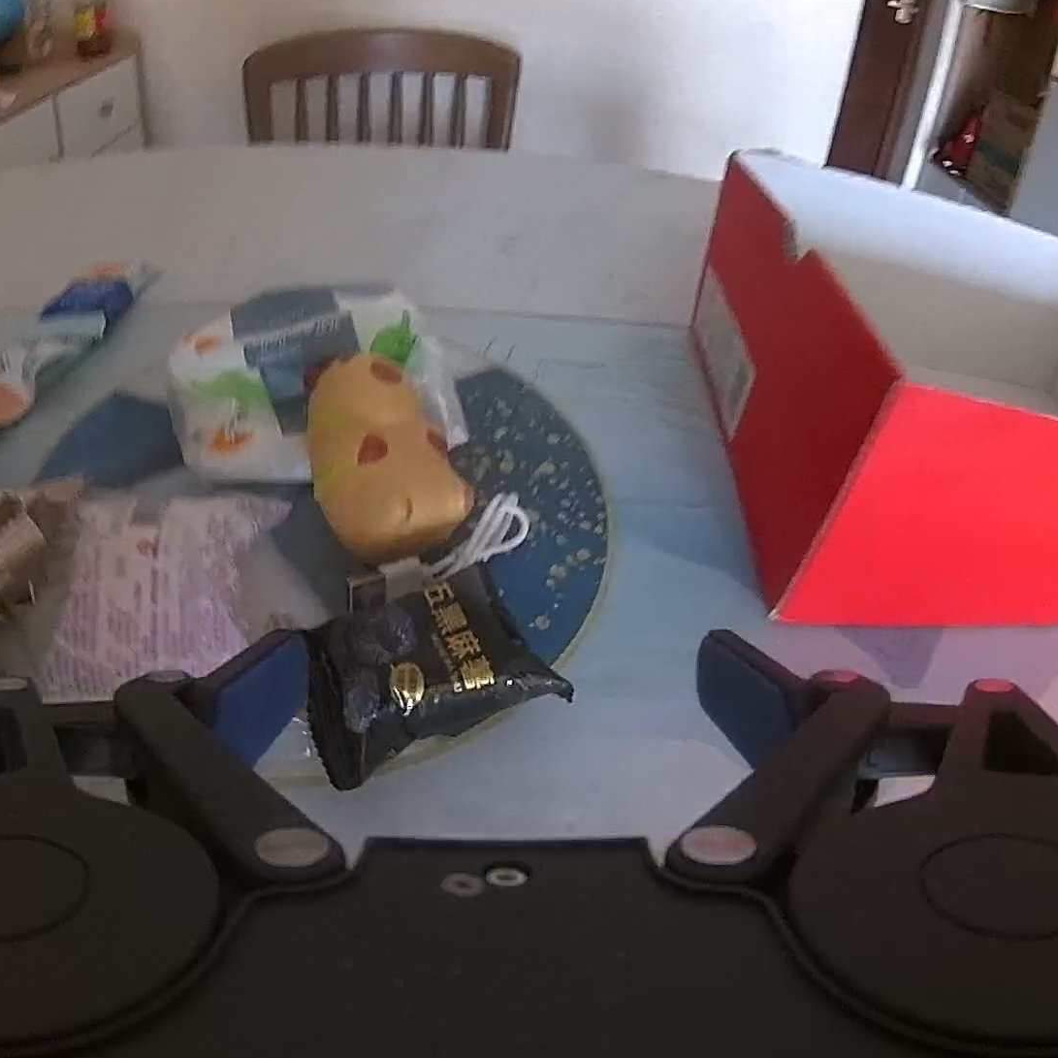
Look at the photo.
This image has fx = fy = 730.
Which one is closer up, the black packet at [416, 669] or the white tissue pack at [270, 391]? The black packet
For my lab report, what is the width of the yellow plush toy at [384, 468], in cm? 4.6 cm
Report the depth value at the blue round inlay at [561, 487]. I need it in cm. 29.3 cm
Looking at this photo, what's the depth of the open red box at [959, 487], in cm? 19.5 cm
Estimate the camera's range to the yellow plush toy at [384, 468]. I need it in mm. 228 mm
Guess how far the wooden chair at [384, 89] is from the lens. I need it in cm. 108.4 cm
